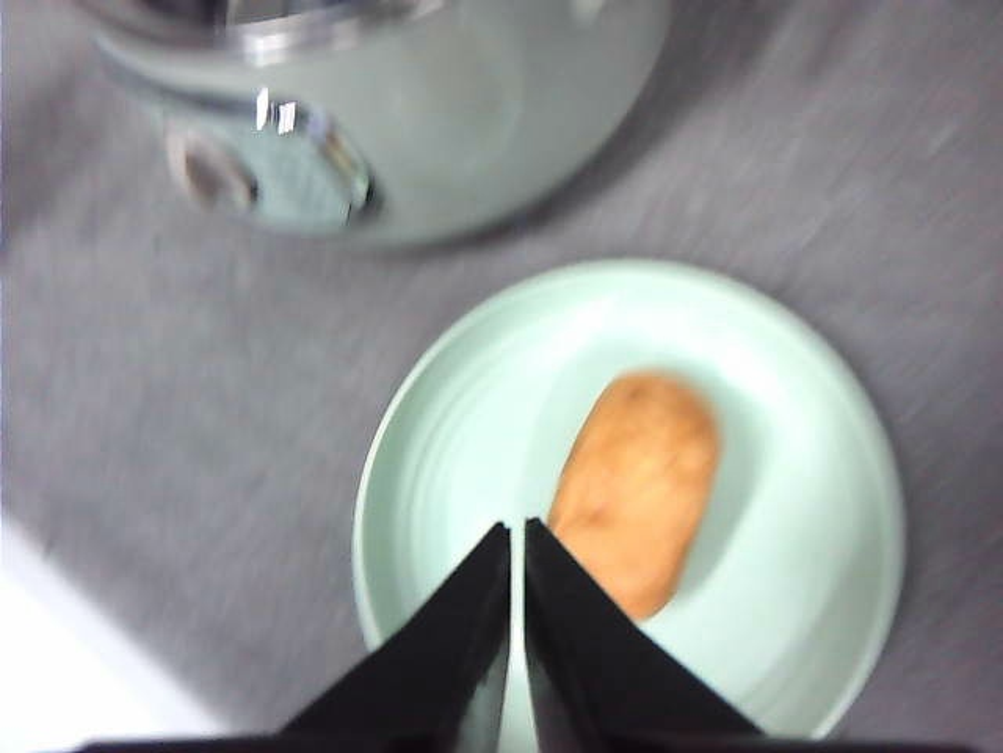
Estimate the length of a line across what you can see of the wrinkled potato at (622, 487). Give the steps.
Actual size ≈ 4.9 cm
Edge pixels: (564, 466), (701, 515)
Apparent size = √((701 − 564)² + (515 − 466)²) = 145 px
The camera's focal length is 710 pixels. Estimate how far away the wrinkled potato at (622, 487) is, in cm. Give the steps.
Depth = focal length × actual size / apparent size = 710 × 4.9 / 145 = 24.0 cm
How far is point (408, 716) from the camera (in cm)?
7.0
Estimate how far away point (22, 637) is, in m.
0.325
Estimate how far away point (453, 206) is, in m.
0.293
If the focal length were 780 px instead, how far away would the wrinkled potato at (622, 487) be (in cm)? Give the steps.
Depth = focal length × actual size / apparent size = 780 × 4.9 / 145 = 26.4 cm
